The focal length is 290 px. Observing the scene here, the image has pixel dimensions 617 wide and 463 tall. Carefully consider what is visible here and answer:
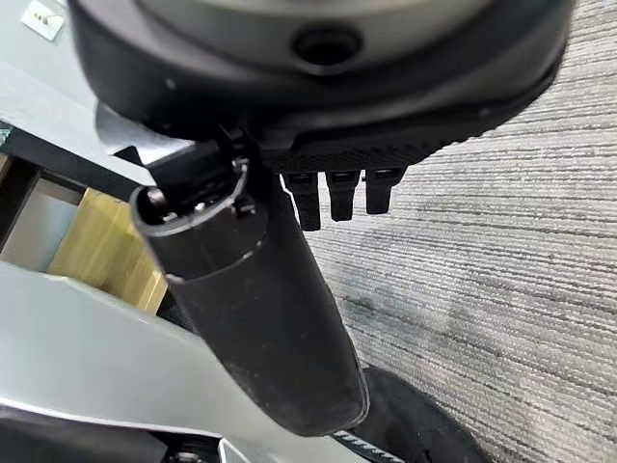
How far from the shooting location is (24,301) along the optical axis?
14.7 centimetres

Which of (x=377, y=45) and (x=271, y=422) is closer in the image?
(x=377, y=45)

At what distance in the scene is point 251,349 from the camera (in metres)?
0.07

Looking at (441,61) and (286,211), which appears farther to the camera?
(286,211)

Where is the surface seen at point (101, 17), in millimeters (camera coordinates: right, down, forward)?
(-29, -31, 40)

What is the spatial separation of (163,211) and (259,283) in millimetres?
24

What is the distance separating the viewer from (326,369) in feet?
0.27

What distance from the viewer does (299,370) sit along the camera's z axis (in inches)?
3.03

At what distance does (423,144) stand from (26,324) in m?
0.18

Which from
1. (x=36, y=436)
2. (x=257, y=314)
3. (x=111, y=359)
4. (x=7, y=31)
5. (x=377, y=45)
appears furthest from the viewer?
(x=7, y=31)

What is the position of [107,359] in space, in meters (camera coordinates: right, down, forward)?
(-0.095, 0.057, 0.138)

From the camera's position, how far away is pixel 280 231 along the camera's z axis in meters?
0.06

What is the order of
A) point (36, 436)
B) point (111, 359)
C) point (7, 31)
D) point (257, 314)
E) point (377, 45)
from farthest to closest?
point (7, 31) > point (111, 359) > point (36, 436) > point (257, 314) > point (377, 45)

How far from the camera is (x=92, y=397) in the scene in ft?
0.39

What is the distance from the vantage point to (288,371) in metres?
0.08

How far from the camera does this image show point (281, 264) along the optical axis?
0.06 metres

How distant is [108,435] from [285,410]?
3.06 inches

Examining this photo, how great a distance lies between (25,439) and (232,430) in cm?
7.4

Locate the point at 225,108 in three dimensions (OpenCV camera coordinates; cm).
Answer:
(-1.4, -2.2, 4.9)

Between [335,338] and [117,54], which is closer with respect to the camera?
[117,54]

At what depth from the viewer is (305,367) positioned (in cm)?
7.7

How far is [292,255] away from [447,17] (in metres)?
0.05

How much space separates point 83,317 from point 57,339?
0.02 m
